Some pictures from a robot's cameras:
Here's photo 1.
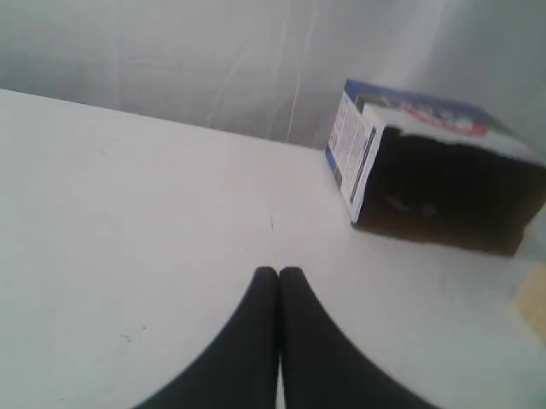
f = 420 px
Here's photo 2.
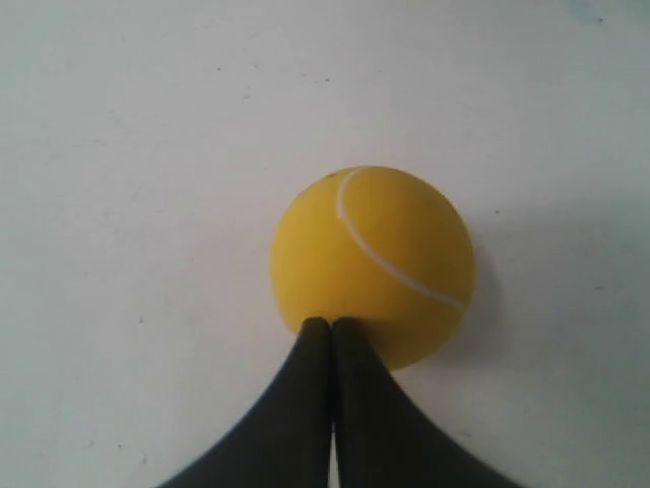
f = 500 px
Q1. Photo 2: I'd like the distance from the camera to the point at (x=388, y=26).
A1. 0.240 m

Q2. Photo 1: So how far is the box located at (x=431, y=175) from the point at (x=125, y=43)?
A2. 0.496 m

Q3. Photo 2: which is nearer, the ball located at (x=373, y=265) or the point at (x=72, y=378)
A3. The ball located at (x=373, y=265)

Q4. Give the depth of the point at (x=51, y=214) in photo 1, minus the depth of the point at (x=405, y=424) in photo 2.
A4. 0.345 m

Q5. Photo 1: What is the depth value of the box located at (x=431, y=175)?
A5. 0.495 m

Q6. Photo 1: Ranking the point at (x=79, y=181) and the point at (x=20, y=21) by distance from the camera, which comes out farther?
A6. The point at (x=20, y=21)

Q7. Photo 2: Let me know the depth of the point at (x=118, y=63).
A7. 0.233 m

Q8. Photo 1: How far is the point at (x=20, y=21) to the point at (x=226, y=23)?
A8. 0.317 m

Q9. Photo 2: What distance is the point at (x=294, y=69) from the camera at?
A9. 0.228 m

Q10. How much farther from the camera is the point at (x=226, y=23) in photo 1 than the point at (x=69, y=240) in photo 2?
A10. 0.456 m

